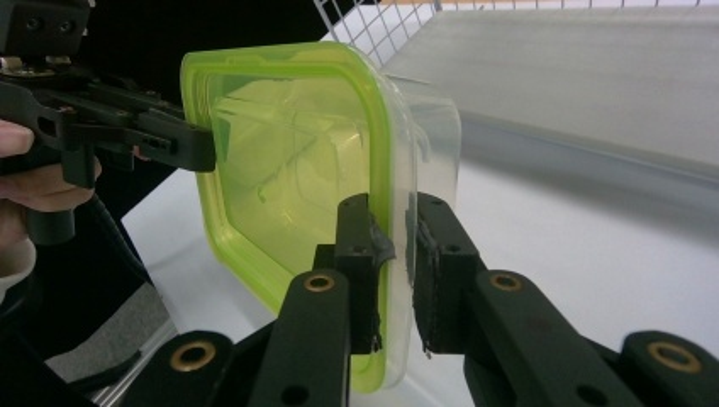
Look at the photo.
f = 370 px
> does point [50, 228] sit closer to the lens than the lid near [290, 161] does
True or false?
false
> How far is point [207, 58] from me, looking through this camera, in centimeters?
about 17.4 cm
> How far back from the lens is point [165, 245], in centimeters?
about 41.7 cm
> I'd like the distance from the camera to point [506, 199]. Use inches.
about 10.6 in
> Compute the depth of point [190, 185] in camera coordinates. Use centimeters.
about 47.4 cm
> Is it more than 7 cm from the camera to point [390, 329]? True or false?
true
